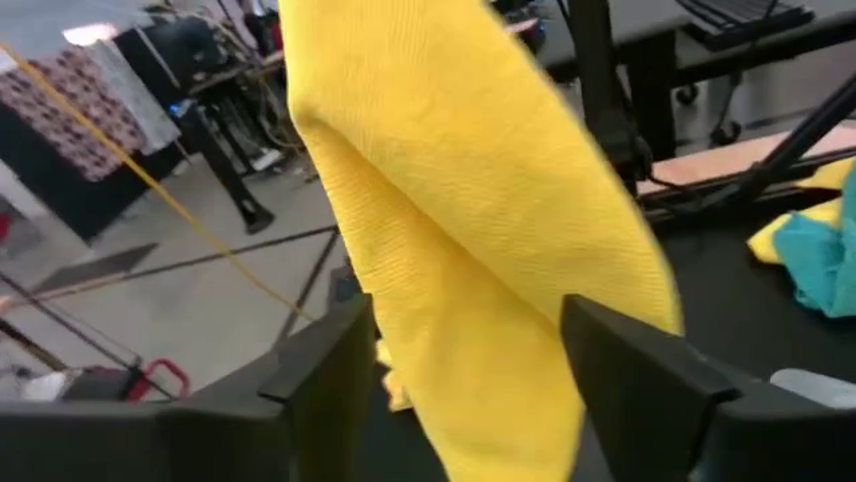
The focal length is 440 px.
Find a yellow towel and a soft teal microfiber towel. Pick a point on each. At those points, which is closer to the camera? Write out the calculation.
Yellow towel: at (491, 225), depth ≈ 11.7 cm
Soft teal microfiber towel: at (816, 248), depth ≈ 42.6 cm
Comparison: 11.7 < 42.6
Closer: yellow towel
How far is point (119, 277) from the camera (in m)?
3.482
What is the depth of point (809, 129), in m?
0.482
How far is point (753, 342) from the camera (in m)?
0.418
